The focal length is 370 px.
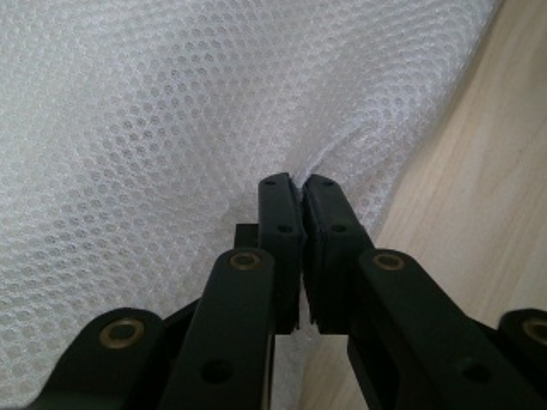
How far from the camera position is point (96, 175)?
10.2 cm

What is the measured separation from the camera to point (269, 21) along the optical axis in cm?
11.7

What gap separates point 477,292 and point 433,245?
20 millimetres

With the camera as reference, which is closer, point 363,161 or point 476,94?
point 363,161

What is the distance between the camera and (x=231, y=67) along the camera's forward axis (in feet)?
0.363

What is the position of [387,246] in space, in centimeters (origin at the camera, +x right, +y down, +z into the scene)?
(3.6, 1.3, 11.8)

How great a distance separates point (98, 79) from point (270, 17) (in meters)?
0.057

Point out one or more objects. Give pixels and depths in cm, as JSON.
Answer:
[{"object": "white cloth", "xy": [105, 161], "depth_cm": 10.3}]

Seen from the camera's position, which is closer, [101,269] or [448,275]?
[101,269]

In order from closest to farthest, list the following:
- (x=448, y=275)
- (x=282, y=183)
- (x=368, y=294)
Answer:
(x=368, y=294) → (x=282, y=183) → (x=448, y=275)

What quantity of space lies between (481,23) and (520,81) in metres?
0.026

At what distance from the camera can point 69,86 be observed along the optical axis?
0.357 feet

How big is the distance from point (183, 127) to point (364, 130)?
0.051 meters

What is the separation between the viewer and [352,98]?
0.347 feet

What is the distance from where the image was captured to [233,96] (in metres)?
0.110

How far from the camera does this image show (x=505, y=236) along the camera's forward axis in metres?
0.123

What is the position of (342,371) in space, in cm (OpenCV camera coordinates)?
(2.0, 4.9, 10.9)

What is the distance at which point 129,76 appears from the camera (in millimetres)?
108
